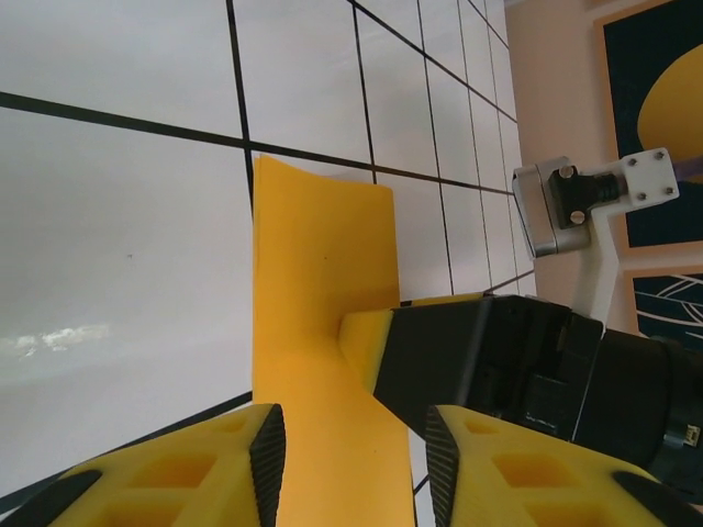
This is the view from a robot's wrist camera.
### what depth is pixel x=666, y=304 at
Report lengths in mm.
Measured from the camera, pixel x=666, y=304 is 565 mm away.

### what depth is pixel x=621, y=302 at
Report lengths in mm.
Measured from the camera, pixel x=621, y=302 is 591 mm away.

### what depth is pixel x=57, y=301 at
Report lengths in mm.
Measured from the camera, pixel x=57, y=301 is 117 mm away.

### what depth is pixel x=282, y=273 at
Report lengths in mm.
Measured from the camera, pixel x=282, y=273 is 189 mm away.

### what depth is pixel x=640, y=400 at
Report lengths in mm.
Measured from the camera, pixel x=640, y=400 is 158 mm away.

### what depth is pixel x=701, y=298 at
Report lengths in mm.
Measured from the camera, pixel x=701, y=298 is 546 mm away.

